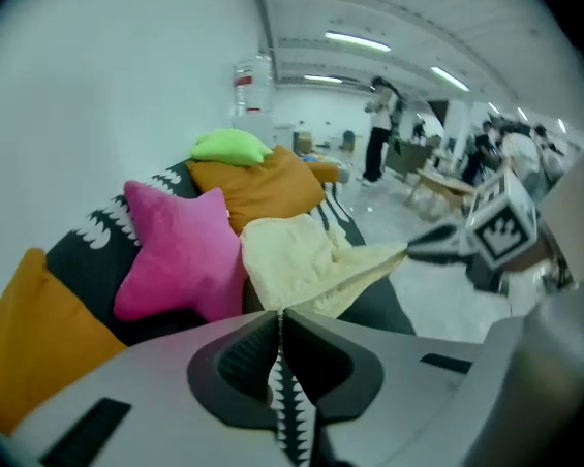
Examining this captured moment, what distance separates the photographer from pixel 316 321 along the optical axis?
0.089 meters

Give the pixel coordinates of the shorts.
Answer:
(289, 266)

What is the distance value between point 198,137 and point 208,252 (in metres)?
0.663

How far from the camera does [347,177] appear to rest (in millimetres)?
2512

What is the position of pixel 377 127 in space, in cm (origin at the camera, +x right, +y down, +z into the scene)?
(142.5, -172.0, 211.0)

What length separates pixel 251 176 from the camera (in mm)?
528

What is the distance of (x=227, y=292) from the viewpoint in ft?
0.977

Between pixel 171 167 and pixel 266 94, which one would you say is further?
pixel 266 94

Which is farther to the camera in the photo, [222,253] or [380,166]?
[380,166]

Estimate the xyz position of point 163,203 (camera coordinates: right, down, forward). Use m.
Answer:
(-0.252, -0.062, 0.247)

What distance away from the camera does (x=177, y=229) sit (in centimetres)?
24.1

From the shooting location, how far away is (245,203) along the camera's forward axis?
47.9cm

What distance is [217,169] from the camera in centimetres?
48.3

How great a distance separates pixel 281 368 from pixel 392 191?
285.4 cm

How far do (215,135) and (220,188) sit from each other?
9.67 inches

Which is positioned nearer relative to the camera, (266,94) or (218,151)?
(218,151)

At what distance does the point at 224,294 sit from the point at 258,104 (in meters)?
1.494

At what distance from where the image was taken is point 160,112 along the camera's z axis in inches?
13.32
